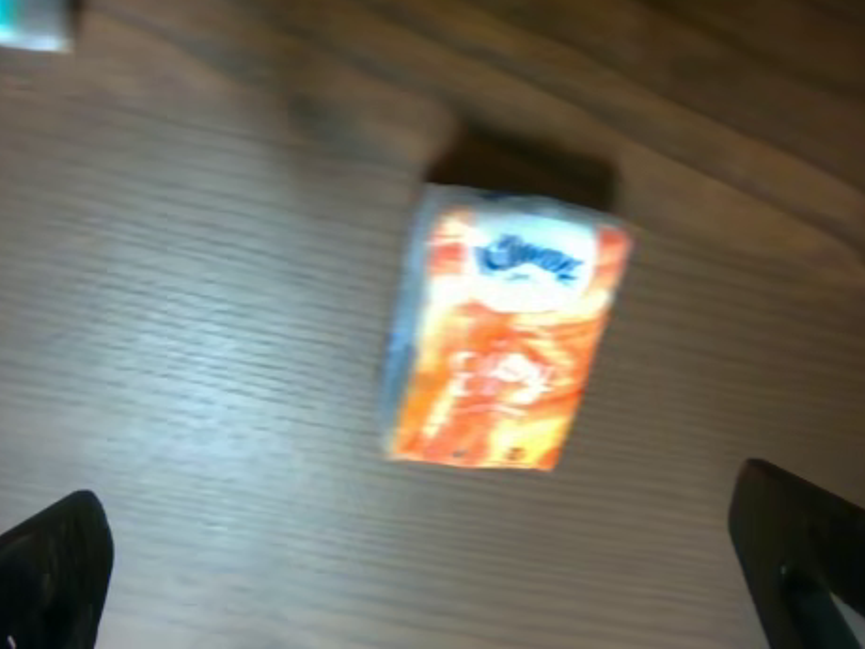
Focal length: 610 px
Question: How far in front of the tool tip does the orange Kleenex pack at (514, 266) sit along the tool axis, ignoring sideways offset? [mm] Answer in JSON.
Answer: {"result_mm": 70}

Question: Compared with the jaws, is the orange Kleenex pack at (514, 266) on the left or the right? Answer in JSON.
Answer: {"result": "right"}

